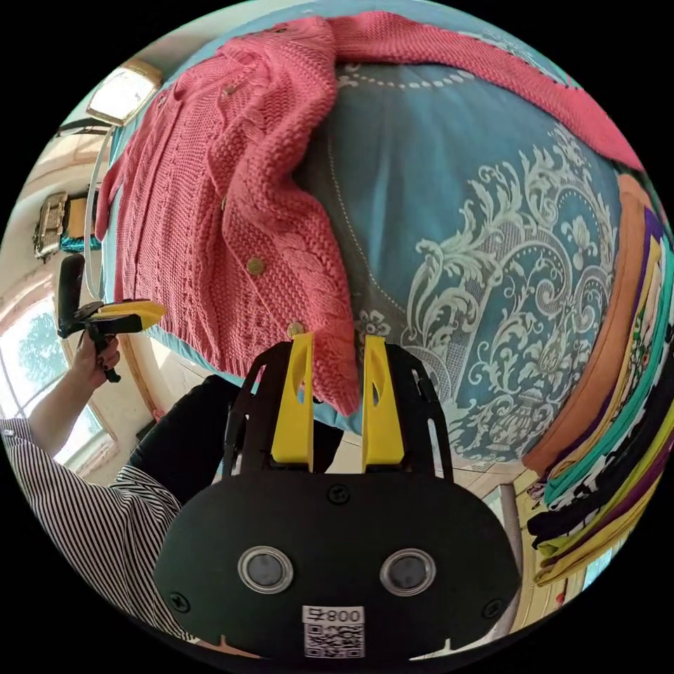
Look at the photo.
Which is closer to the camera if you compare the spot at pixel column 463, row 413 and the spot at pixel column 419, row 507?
The spot at pixel column 419, row 507.
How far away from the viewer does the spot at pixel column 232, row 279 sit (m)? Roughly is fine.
0.21 metres.
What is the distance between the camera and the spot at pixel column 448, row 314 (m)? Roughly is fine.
0.16 metres.
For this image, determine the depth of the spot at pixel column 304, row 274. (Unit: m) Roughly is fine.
0.17 metres.
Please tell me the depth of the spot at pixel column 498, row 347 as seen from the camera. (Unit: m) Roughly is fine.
0.15 metres.
